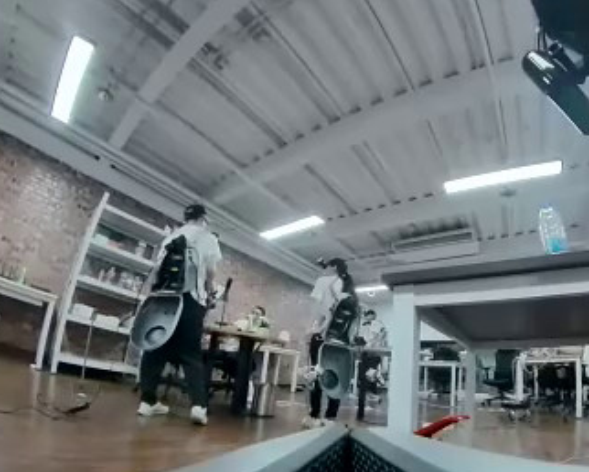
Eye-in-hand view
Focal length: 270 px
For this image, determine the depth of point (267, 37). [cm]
226.2 centimeters

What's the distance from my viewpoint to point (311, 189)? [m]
4.157 meters

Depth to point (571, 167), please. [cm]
241.0 centimeters

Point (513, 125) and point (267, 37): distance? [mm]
2532 millimeters

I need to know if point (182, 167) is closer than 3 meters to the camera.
Nope

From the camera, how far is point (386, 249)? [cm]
525.8 centimeters

